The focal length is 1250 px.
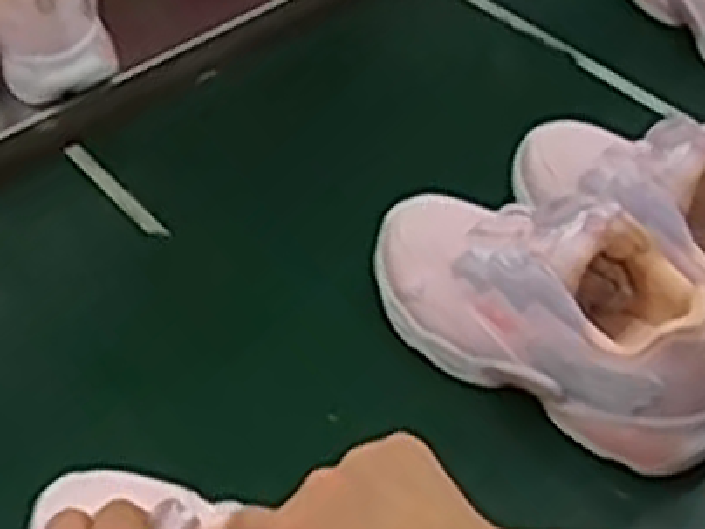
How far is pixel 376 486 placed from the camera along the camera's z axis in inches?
17.51

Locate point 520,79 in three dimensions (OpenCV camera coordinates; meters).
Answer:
(0.121, -0.133, 0.895)

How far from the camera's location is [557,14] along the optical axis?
0.90 meters

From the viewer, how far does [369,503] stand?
441mm

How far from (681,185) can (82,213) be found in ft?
1.44

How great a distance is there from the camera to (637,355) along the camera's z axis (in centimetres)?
58.2

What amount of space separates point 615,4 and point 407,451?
0.55 m

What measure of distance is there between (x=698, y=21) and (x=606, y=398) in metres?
0.35

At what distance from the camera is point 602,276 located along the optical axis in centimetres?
63.9

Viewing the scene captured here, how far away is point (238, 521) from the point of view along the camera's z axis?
46.8 centimetres

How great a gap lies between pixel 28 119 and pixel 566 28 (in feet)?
1.27

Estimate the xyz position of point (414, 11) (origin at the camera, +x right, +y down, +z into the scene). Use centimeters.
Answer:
(4.8, -19.4, 94.8)

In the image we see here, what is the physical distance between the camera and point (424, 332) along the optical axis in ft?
2.23

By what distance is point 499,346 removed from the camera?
63.9cm

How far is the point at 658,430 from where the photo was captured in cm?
59.9

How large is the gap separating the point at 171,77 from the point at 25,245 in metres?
0.16

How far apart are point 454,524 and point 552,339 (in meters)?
0.19

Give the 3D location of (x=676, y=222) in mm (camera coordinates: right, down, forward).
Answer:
(162, -21, 630)
